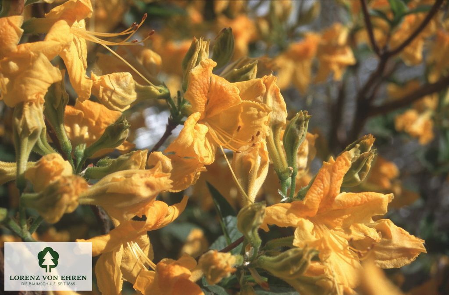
The overall length of the flower bud near (127, 191) works out to 3.4 centimeters.
For the flower bud near (127, 191), the width is 1.7 centimeters.
The vector from the green leaf near (231, 235) to the flower bud near (127, 191) has a length of 8.4 centimeters.
The Euclidean distance from the long stamen near (235, 177) to the yellow flower near (344, 225) measures 5.1 centimeters.
